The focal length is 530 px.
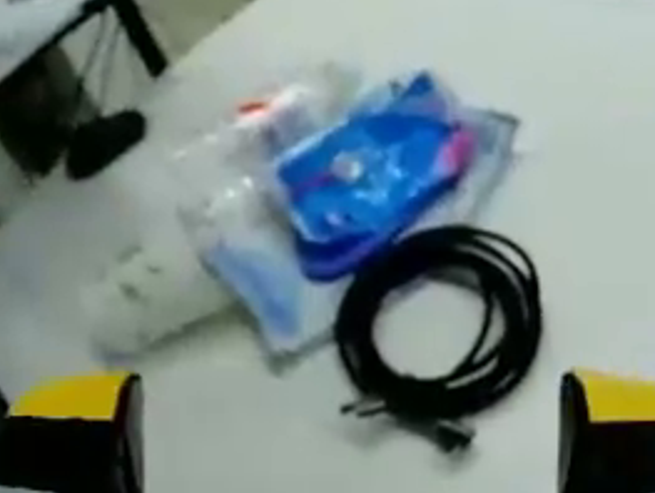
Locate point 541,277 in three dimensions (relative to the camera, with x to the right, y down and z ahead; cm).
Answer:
(11.5, 2.0, 27.0)

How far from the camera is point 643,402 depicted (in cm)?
8.8

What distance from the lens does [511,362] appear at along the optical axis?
23.3 cm

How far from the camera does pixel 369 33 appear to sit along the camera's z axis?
0.51 m

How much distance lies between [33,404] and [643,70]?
0.43 metres

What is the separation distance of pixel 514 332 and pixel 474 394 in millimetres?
36

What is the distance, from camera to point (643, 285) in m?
0.24

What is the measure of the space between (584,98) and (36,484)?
0.39m

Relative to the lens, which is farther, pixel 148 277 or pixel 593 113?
pixel 593 113

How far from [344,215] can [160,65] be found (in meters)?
0.53

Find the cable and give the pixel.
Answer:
(442, 322)

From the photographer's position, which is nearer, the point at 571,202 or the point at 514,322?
the point at 514,322

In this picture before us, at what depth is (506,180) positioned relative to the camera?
1.059 ft

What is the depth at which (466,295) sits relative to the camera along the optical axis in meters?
0.28

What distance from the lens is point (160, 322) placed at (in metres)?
0.29

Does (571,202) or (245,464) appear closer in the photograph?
(245,464)

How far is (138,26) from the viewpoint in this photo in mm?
661

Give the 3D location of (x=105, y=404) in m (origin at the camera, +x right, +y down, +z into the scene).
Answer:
(-0.043, 0.033, 0.095)
